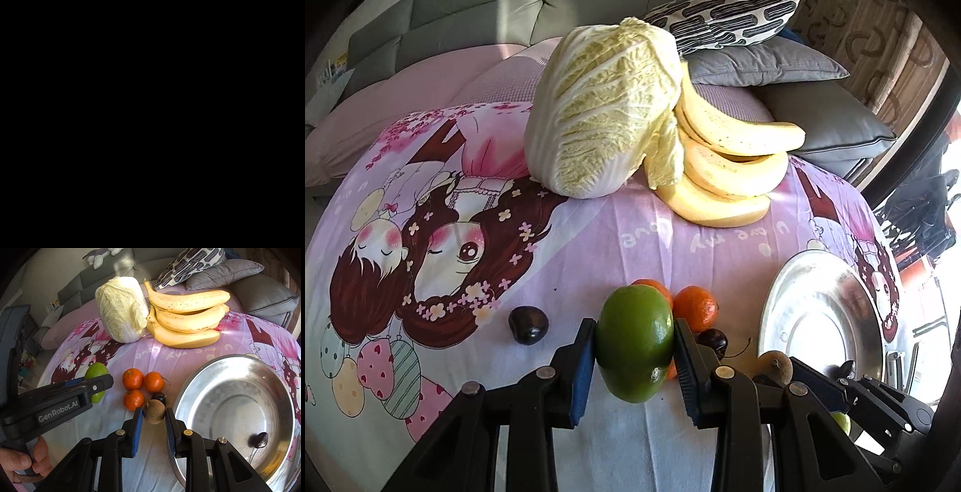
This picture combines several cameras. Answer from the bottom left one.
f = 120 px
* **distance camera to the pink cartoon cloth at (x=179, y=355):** 9.0 inches.
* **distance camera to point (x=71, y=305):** 41.4 inches.
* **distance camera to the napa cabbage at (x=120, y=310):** 7.0 inches.
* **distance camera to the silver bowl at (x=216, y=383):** 6.8 inches.
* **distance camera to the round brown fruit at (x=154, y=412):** 4.4 inches.
